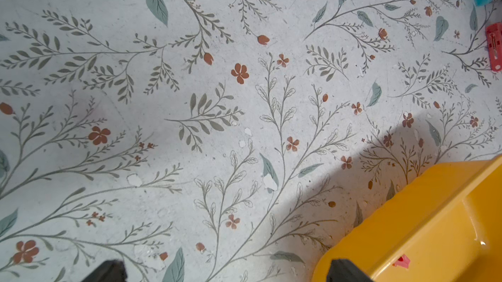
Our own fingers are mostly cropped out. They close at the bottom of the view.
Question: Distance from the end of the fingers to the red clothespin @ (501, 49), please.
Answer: 42.6 centimeters

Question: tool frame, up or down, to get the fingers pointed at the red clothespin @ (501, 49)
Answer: up

